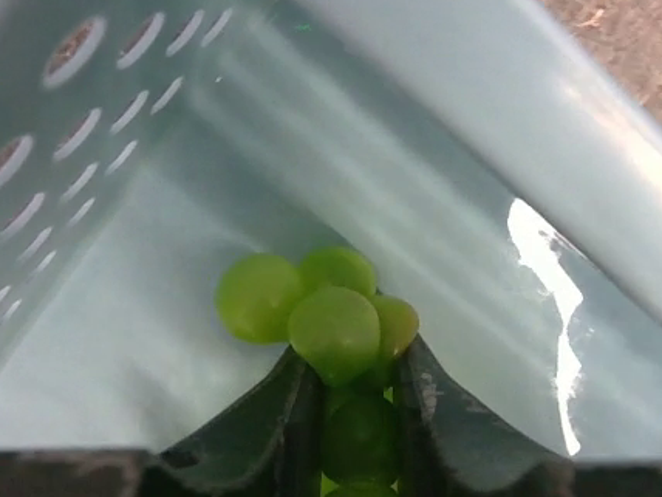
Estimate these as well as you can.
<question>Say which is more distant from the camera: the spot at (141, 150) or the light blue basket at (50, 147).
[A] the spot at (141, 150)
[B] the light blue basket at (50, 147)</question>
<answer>[A]</answer>
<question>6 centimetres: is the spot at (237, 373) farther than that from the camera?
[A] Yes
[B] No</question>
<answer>[A]</answer>
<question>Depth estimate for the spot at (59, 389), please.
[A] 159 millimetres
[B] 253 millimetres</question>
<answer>[A]</answer>
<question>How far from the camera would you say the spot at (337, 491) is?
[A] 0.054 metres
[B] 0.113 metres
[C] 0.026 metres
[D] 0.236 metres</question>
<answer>[B]</answer>
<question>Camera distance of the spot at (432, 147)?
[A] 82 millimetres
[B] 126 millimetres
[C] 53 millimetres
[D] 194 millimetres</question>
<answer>[B]</answer>
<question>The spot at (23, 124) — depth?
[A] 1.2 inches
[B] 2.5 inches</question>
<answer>[B]</answer>
